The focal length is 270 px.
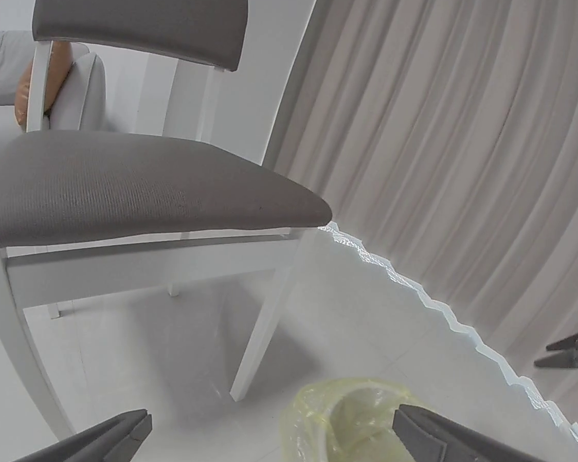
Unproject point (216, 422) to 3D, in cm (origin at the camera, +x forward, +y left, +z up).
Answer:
(42.3, 13.8, -37.1)

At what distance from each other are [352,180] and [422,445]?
1.754m

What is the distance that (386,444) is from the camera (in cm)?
33.9

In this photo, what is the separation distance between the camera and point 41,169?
0.174m

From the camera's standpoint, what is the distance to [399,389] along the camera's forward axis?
35.6cm

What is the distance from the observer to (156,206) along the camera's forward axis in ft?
0.605

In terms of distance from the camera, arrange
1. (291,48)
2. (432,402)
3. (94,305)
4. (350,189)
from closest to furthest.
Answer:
1. (94,305)
2. (432,402)
3. (350,189)
4. (291,48)

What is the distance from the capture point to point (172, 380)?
47.2 centimetres

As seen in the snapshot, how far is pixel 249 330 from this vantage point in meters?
0.699

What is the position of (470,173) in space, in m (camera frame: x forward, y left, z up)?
(1.212, -0.904, 0.313)

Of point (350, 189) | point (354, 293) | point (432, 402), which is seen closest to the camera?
point (432, 402)

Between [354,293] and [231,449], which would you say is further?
[354,293]

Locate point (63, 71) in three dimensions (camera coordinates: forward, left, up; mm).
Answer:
(617, 678, 544)

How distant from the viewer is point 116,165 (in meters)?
0.233

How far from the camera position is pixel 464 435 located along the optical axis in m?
0.049

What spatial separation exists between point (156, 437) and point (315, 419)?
31.8cm

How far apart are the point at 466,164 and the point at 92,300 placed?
162.2cm

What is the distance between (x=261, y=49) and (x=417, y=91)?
43.56 inches

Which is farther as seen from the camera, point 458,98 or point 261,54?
point 261,54

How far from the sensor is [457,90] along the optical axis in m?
1.233

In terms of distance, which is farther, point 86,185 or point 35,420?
point 35,420

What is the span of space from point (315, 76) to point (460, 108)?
1.037 m

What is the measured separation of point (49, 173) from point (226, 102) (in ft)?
6.120
